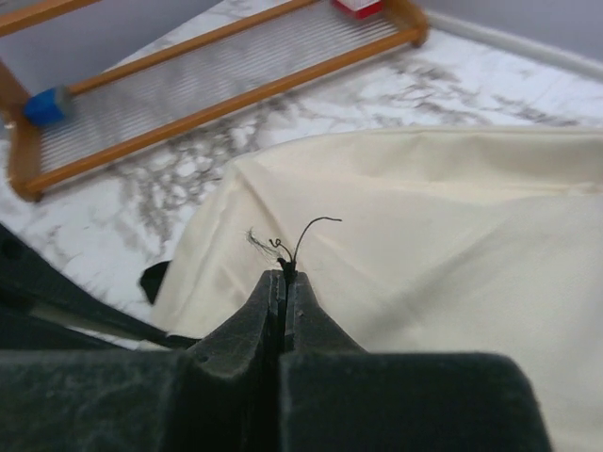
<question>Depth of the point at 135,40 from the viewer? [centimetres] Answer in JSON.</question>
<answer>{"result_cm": 64.8}</answer>
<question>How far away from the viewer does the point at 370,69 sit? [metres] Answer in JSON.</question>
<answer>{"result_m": 0.483}</answer>
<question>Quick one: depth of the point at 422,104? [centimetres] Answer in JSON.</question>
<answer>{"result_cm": 42.8}</answer>
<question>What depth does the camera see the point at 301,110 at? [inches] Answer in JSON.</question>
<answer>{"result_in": 18.1}</answer>
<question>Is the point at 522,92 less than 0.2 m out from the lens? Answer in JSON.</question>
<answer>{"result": false}</answer>
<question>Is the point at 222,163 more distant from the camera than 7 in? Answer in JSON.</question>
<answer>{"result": true}</answer>
